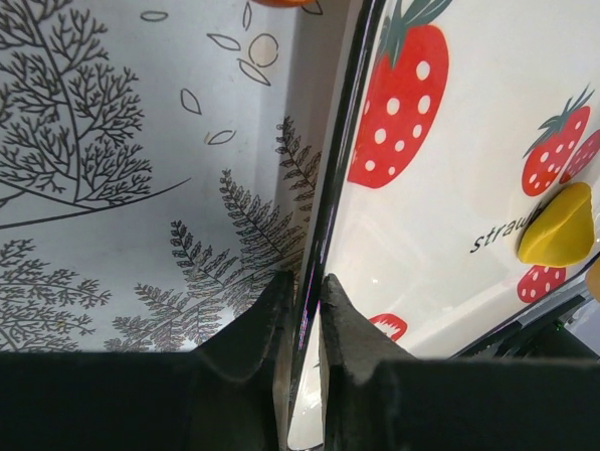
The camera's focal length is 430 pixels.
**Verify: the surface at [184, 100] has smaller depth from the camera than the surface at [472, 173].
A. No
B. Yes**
B

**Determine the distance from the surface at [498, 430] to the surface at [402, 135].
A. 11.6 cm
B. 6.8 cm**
A

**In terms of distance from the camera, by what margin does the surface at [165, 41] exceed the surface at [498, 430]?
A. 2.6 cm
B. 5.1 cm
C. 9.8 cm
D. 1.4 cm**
B

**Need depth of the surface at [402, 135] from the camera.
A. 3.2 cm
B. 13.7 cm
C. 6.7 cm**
B

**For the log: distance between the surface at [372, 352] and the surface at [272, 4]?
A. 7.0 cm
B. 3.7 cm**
A

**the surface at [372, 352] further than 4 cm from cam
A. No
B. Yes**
B

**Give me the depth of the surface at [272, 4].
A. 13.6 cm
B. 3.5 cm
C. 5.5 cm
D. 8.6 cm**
D

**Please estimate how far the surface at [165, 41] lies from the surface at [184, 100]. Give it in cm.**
1.2 cm

